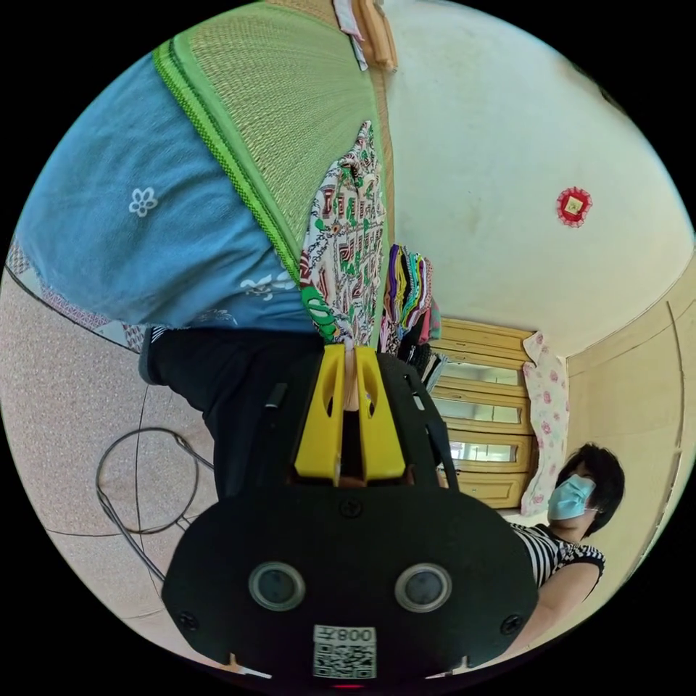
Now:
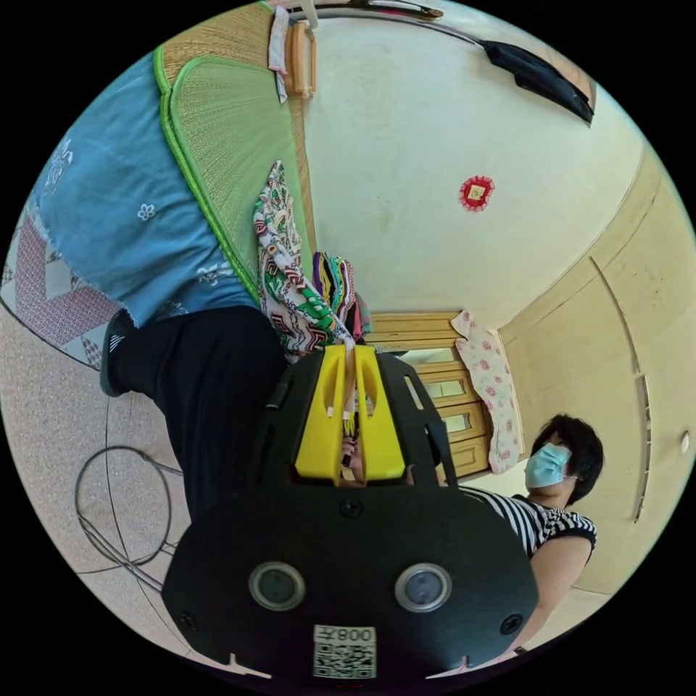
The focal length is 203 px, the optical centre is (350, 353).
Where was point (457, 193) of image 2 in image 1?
[554, 203]
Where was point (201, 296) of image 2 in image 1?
[249, 308]
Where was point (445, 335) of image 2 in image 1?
[514, 355]
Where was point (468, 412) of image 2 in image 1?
[517, 445]
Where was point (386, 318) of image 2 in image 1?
[456, 325]
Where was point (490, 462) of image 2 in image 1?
[522, 501]
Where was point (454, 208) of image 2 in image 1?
[550, 219]
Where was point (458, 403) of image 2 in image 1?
[509, 432]
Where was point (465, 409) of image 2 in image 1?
[515, 440]
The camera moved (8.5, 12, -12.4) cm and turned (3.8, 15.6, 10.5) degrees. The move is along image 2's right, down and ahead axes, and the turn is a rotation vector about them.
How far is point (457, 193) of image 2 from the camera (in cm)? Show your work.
In image 1: (554, 203)
Lens distortion: too large to triangulate
Depth ≈ 132.3 cm
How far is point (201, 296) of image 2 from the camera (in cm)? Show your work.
In image 1: (249, 308)
Lens distortion: too large to triangulate
Depth ≈ 39.7 cm
